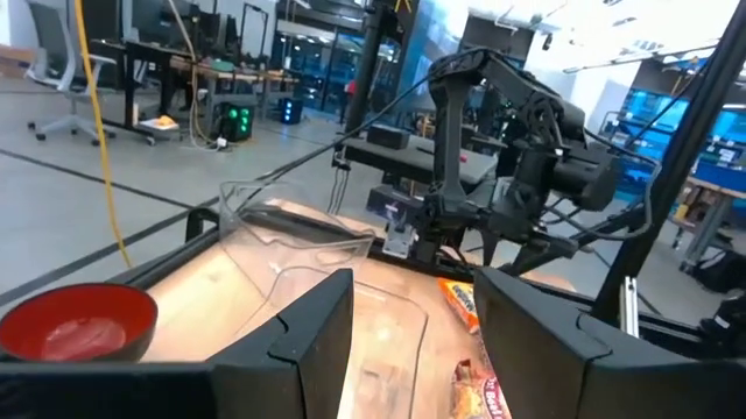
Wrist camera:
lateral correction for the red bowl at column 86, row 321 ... Left.
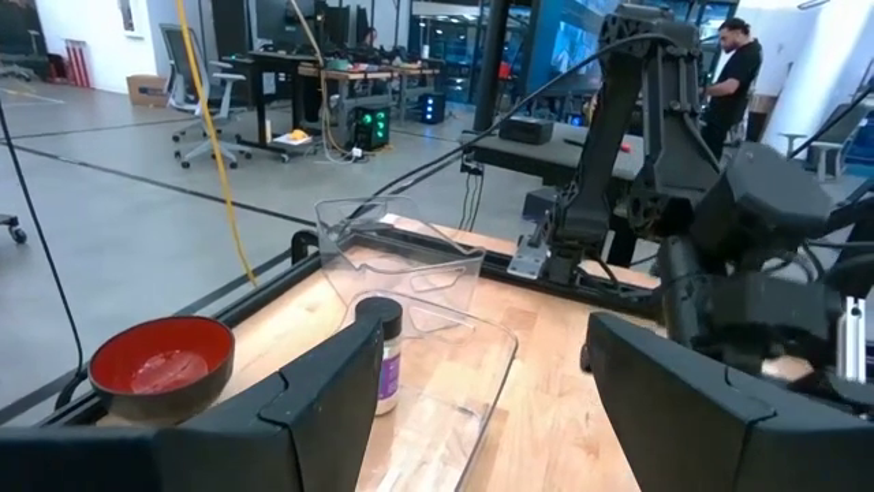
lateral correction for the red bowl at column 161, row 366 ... Left.
